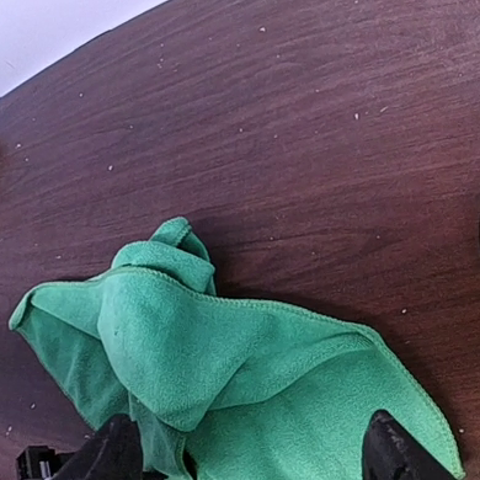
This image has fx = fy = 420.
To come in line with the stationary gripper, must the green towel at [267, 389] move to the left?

Yes.

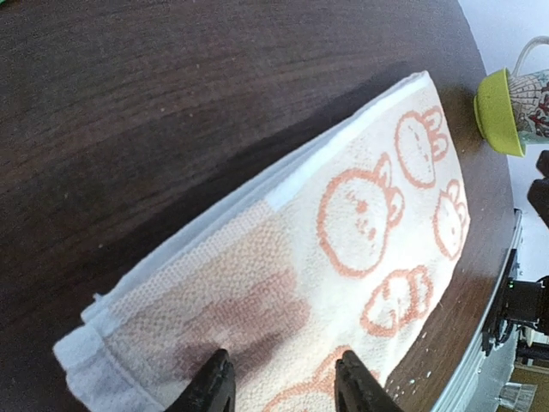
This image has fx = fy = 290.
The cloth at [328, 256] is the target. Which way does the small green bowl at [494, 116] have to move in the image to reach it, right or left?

left

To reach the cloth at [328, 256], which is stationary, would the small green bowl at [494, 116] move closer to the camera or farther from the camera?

closer

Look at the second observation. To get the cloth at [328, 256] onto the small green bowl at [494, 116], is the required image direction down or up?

up

